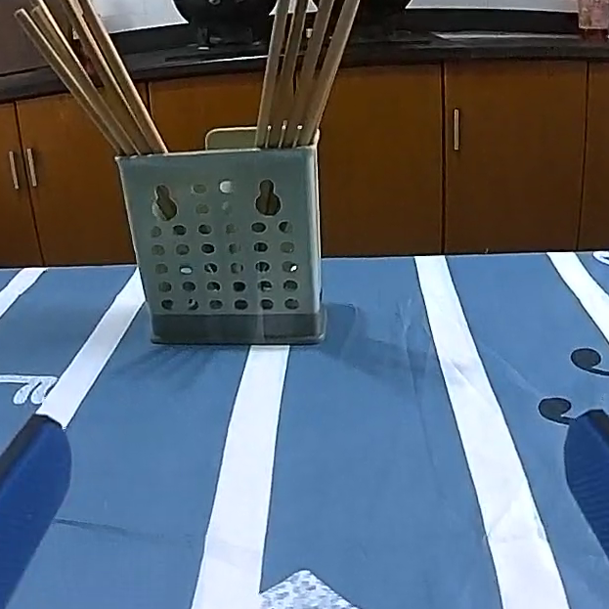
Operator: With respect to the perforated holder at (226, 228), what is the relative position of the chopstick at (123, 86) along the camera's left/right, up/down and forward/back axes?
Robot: left 5.8 cm, up 8.5 cm and back 5.3 cm
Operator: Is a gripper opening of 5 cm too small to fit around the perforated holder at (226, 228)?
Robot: yes
